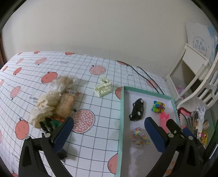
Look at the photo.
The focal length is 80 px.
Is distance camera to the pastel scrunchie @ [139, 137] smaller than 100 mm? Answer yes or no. no
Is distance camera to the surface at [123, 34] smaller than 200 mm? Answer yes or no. no
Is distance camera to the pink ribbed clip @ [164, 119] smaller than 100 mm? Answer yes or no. no
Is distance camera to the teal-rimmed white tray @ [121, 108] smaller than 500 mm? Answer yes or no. yes
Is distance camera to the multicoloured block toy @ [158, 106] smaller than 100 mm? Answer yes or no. no
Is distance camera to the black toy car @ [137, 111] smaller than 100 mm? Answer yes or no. no
